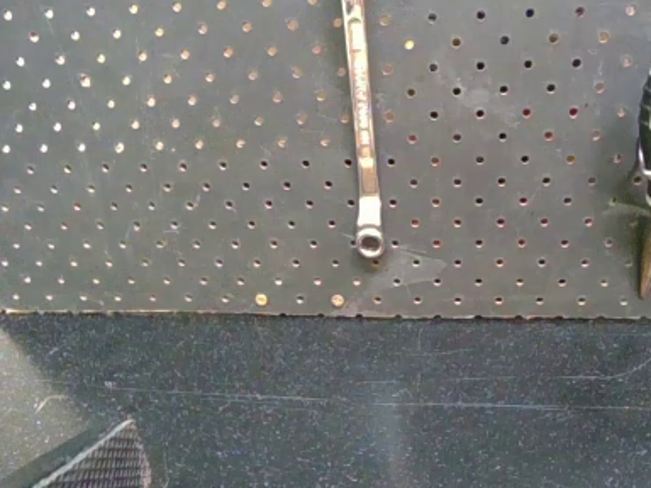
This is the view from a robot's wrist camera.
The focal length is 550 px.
the spot at (53, 363) depth: 37.2 cm
the wrench seen at (361, 92) depth estimate: 30.8 cm
front-most of the spot at (555, 354), the spot at (180, 241): The spot at (555, 354)
lens-to-spot at (555, 299) distance: 33.5 cm
the spot at (180, 241)–the wrench seen at (361, 92) distance: 15.8 cm
the spot at (372, 217) distance to camera: 33.6 cm
